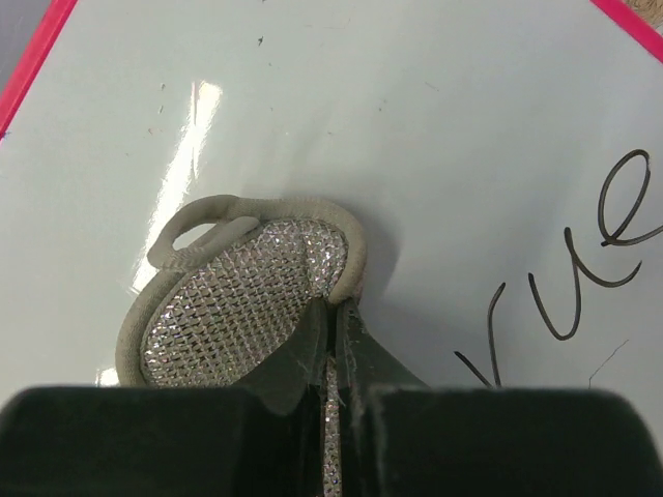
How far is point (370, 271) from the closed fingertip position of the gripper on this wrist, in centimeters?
2.9

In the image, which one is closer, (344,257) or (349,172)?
(344,257)

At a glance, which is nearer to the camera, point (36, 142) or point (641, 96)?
point (36, 142)

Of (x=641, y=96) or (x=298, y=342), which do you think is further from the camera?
(x=641, y=96)

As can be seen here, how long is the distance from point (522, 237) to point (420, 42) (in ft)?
0.281

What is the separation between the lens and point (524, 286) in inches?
7.17

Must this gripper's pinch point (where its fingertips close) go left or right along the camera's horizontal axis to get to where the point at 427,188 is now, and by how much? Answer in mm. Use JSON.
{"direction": "right", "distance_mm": 36}

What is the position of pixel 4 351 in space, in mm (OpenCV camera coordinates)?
(-115, 36, 156)

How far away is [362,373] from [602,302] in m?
0.149

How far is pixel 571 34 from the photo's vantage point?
0.166m

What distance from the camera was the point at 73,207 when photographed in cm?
15.6

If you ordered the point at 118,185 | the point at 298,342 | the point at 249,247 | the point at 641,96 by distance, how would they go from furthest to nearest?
the point at 641,96
the point at 118,185
the point at 249,247
the point at 298,342

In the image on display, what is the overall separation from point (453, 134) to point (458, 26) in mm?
38

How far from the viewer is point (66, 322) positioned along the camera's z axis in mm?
158

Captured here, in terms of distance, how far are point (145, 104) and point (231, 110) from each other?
2.9 centimetres

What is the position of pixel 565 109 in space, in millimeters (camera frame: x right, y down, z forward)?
(92, -55, 175)

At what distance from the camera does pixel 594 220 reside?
18.4 centimetres

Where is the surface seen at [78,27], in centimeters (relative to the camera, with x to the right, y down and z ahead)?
(-8.6, -7.5, 15.2)

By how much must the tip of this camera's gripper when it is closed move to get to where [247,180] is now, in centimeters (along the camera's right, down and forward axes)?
(-3.1, -4.4, 1.3)

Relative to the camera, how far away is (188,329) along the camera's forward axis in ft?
0.440

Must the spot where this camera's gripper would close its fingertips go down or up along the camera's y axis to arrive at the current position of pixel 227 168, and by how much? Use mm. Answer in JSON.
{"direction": "up", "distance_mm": 49}

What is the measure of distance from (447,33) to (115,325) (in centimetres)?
16.0

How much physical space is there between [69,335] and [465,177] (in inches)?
6.22

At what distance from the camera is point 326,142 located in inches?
6.50

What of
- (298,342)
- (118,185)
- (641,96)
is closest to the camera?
(298,342)

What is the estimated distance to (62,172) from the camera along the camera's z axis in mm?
155

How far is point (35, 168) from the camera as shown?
15.3 centimetres
